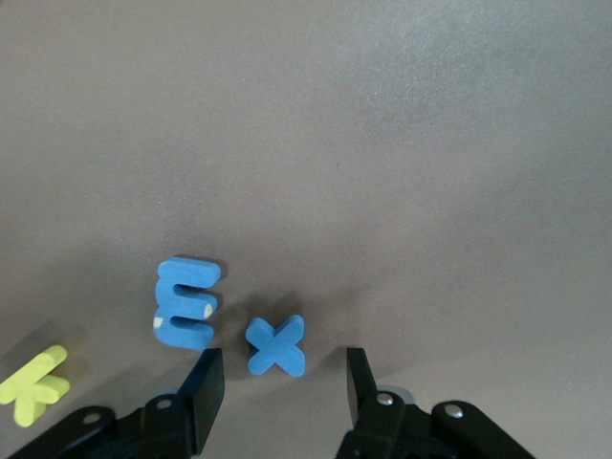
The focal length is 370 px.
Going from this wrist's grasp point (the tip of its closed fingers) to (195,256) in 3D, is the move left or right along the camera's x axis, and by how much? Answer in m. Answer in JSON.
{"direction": "left", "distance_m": 0.036}

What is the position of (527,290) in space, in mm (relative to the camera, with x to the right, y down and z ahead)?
(92, 25, 154)

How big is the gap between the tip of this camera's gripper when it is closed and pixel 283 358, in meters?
0.01

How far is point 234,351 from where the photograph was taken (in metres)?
0.16

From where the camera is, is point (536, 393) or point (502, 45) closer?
point (502, 45)

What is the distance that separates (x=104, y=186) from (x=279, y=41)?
0.299ft

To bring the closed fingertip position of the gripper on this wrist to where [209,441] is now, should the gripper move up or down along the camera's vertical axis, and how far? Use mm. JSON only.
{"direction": "down", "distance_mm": 36}

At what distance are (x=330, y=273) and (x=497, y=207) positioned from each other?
73 millimetres

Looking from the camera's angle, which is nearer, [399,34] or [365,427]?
[365,427]

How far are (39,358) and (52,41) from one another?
5.03 inches

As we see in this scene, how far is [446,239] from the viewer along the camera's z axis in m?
0.15

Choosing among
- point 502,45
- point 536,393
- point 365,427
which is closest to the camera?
point 365,427

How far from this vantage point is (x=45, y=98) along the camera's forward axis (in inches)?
5.72

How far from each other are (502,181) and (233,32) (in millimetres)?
120

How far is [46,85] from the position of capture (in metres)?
0.14

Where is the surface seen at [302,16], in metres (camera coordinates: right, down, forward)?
(-0.002, -0.081, 0.139)

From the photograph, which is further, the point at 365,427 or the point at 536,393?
the point at 536,393

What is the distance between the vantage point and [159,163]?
0.15 meters

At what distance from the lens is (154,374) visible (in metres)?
0.16

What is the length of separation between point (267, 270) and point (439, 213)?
7.4 centimetres

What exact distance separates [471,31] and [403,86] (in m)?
0.03

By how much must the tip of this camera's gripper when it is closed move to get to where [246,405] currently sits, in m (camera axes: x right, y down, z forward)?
(-0.017, 0.019, 0.001)

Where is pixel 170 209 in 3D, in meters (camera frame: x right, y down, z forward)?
(-0.056, -0.009, 0.152)

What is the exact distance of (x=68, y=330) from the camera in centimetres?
16.1

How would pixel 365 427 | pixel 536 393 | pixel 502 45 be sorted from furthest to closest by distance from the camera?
pixel 536 393 → pixel 502 45 → pixel 365 427

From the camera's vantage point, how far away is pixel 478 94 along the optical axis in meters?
0.14

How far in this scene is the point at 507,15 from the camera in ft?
0.45
